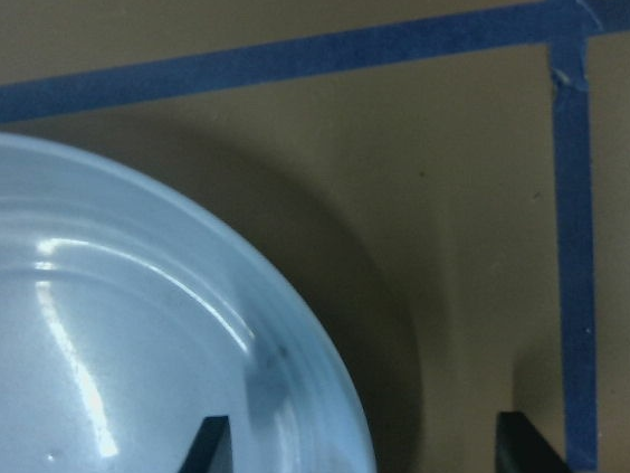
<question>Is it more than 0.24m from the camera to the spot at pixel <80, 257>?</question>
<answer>no</answer>
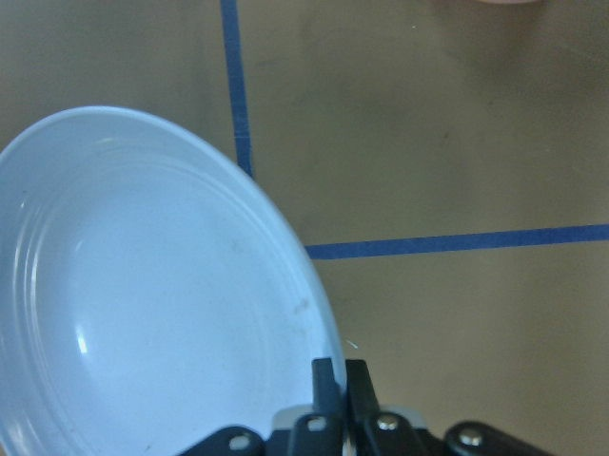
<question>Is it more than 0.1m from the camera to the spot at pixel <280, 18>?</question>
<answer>yes</answer>
